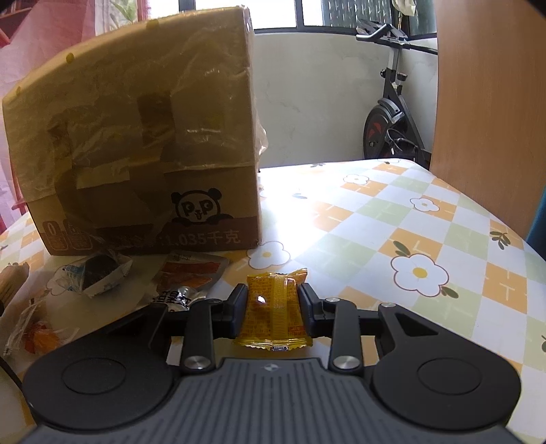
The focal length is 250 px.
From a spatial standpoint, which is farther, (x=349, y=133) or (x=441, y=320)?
(x=349, y=133)

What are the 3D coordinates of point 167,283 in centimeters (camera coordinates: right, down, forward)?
(-9.0, 4.8, 20.4)

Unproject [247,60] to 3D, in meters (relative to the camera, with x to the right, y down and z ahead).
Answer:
(-0.017, -0.122, 0.158)

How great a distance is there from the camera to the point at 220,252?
242 millimetres

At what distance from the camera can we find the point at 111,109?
0.163 meters

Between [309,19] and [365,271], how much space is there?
177.7 cm

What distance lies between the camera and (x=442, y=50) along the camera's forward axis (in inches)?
12.35

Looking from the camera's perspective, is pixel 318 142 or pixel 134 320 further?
pixel 318 142

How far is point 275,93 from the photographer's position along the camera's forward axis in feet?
4.643

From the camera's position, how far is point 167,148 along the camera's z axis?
0.185 m

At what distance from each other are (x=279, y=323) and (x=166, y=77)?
0.604ft

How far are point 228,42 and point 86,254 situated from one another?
0.269m

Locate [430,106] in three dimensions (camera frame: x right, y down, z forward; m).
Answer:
(0.881, -0.674, 1.096)

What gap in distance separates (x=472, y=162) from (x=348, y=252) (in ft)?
1.046

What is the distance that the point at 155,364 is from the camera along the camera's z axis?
53 mm

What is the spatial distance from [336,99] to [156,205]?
5.088 feet

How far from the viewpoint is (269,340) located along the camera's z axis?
0.385ft

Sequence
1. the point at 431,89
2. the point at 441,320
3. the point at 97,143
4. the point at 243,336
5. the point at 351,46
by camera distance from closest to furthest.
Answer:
the point at 243,336 → the point at 441,320 → the point at 97,143 → the point at 431,89 → the point at 351,46

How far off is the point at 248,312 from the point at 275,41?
162.0 centimetres

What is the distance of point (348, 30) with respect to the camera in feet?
4.135

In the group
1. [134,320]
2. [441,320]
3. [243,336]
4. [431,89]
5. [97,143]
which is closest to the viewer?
[134,320]

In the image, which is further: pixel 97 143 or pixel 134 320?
pixel 97 143

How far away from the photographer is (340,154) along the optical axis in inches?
64.21
